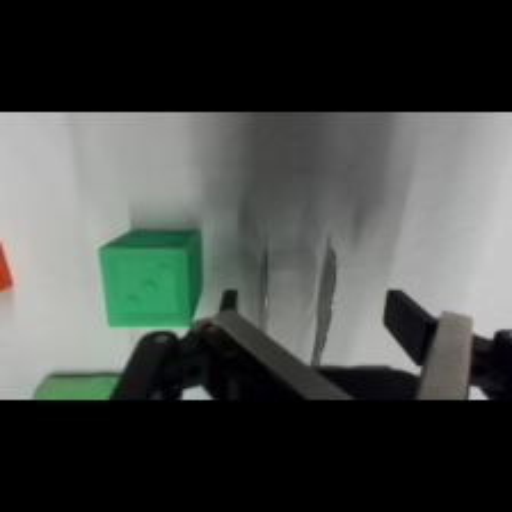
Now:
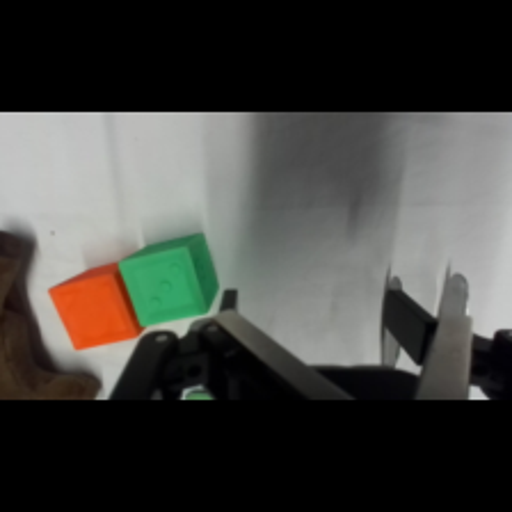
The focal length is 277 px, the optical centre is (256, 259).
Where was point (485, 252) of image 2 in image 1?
[366, 228]
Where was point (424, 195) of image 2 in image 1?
[301, 160]
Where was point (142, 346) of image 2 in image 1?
on the gripper
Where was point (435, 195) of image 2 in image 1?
[313, 161]
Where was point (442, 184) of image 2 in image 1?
[320, 148]
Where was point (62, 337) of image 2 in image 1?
out of view
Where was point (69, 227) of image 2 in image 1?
out of view
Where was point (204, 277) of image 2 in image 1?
moved
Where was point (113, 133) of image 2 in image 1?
out of view
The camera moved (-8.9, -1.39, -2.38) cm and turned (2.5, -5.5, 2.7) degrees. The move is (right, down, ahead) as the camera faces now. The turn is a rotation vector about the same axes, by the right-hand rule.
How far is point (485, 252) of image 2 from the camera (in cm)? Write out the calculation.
Same point in image 1: (366, 228)
Lens distortion: small
Corrected for the turn = (366, 228) rotated by (-2.5, 5.5, -2.7) degrees = (396, 233)
Parallax in x = 396 - 485 = -89 px
Pixels from centre = 396 - 256 = 140 px
Depth = (focal length * move right - pixels from centre * move ahead) / parallax = (277 * (-8.9) - 140 * (-2.38)) / (-89) = (-2465.3 - (-333.2)) / (-89) = -2132.1 / (-89) = 24.0 cm
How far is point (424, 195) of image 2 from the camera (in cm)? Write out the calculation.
Same point in image 1: (301, 160)
Lens distortion: small
Corrected for the turn = (301, 160) rotated by (-2.5, 5.5, -2.7) degrees = (323, 169)
Parallax in x = 323 - 424 = -101 px
Pixels from centre = 323 - 256 = 67 px
Depth = (focal length * move right - pixels from centre * move ahead) / parallax = (277 * (-8.9) - 67 * (-2.38)) / (-101) = (-2465.3 - (-159.46)) / (-101) = -2305.84 / (-101) = 22.8 cm
